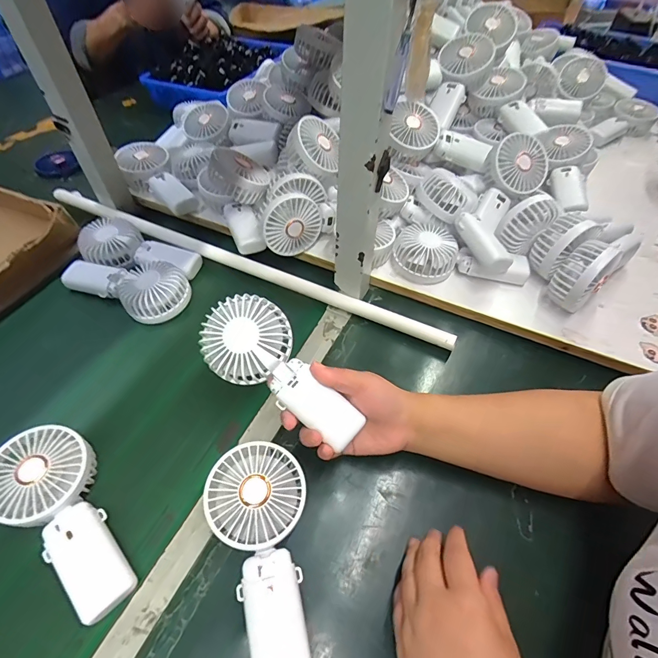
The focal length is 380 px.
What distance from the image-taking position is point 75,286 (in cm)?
53.6

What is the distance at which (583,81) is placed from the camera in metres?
0.797

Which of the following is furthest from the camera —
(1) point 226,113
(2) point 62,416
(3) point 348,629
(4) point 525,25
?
(4) point 525,25

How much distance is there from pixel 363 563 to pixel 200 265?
0.446m

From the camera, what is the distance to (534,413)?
366 mm

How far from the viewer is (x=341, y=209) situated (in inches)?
16.61

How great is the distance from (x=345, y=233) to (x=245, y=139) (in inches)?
14.29

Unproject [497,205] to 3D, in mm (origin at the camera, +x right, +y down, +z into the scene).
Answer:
(245, -180, 555)

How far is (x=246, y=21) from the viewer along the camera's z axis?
129.8 centimetres

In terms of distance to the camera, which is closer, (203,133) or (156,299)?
(156,299)

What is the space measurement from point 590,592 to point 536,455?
0.118 metres

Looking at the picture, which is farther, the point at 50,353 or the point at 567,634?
the point at 50,353

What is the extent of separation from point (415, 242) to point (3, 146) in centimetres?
87.7

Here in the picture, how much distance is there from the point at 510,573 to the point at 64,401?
53.0cm

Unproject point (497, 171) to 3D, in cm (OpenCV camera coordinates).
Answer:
(24.5, -22.9, 55.4)

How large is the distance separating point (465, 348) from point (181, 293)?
0.385 meters

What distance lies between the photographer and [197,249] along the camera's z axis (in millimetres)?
582

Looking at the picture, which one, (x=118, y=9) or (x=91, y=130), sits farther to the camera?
(x=118, y=9)

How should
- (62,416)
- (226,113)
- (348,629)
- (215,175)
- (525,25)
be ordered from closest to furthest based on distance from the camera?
(348,629)
(62,416)
(215,175)
(226,113)
(525,25)

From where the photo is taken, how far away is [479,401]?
38.1 centimetres

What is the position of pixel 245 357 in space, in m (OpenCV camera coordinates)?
(-0.078, 0.026, 0.357)

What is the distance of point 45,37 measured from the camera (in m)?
0.453

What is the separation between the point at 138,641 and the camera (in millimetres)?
310
